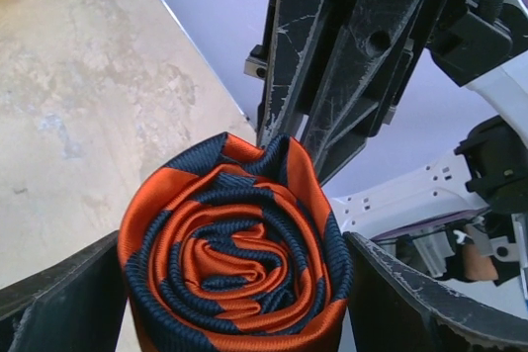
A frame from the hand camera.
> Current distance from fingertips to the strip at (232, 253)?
approx. 3.2 cm
